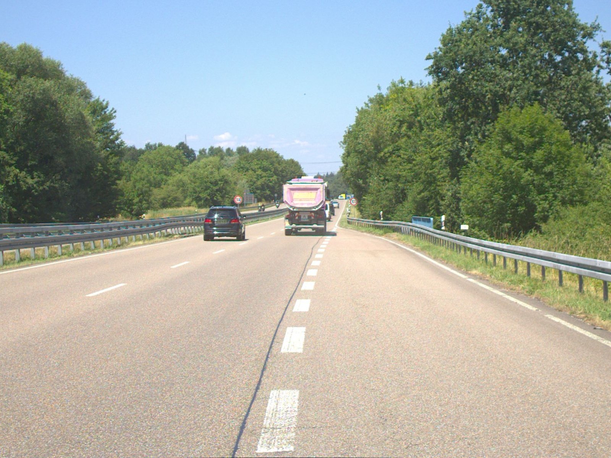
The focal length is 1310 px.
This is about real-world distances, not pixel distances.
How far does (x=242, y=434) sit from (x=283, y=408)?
122 centimetres

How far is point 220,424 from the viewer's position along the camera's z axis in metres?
9.33

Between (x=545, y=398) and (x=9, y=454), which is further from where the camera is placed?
(x=545, y=398)

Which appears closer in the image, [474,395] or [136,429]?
[136,429]

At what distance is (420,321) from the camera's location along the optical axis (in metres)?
18.3

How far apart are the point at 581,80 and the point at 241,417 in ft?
159

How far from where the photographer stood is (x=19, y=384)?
11390 millimetres

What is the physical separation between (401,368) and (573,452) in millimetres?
4345

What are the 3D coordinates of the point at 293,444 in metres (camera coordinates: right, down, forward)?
(-0.08, 1.41, 8.59)

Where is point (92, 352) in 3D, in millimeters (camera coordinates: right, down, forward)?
(-2274, 1310, 13942)

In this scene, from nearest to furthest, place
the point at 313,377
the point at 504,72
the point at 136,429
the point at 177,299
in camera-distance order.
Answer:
the point at 136,429 → the point at 313,377 → the point at 177,299 → the point at 504,72

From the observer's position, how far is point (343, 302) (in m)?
21.9

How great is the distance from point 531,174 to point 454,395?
130ft

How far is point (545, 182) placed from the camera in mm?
51061

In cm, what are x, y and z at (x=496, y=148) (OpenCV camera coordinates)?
(757, -316, 5194)

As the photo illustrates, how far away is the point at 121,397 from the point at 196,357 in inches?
111

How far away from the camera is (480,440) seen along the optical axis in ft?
28.7

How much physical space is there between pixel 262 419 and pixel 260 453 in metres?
1.34

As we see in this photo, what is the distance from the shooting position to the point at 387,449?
8.44 m

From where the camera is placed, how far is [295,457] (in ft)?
26.7

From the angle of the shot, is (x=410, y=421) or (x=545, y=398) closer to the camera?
(x=410, y=421)

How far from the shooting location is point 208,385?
37.4ft

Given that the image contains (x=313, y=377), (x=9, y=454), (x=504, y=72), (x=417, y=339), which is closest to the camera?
(x=9, y=454)
